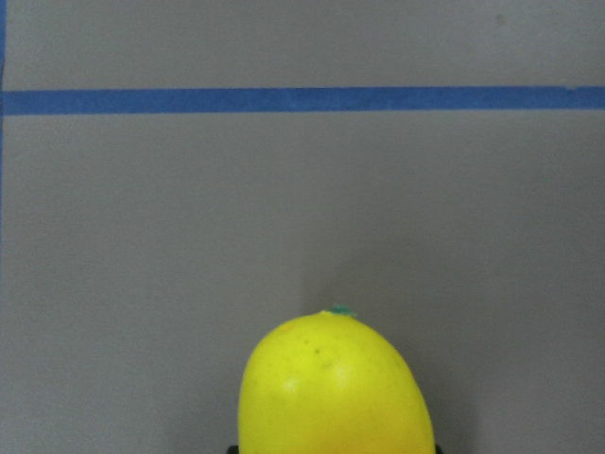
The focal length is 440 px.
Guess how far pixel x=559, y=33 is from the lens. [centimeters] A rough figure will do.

19 centimetres.

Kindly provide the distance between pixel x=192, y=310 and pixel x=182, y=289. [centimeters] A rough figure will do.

1 centimetre.

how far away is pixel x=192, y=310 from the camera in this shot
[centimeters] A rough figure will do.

19 centimetres.

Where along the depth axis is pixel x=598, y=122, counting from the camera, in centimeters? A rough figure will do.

19 centimetres.

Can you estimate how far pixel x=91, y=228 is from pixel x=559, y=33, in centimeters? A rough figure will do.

22 centimetres.

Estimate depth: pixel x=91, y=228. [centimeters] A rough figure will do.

19 centimetres.

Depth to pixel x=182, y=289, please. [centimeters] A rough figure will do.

19 centimetres.

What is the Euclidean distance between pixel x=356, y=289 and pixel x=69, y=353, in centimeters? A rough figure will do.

13 centimetres.

